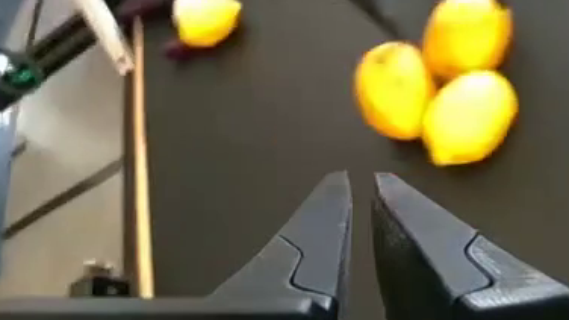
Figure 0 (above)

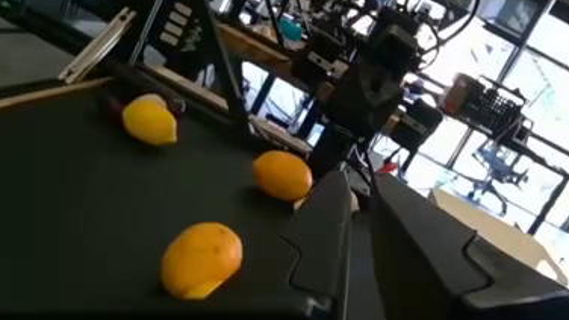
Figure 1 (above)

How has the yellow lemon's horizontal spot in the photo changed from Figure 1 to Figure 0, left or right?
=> Right
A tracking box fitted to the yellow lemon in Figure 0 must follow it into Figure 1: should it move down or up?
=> Down
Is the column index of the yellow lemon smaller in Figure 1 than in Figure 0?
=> Yes
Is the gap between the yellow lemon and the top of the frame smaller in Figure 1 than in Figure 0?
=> No
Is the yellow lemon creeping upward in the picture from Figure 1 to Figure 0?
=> Yes
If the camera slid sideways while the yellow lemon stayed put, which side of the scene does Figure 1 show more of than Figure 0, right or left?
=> Right
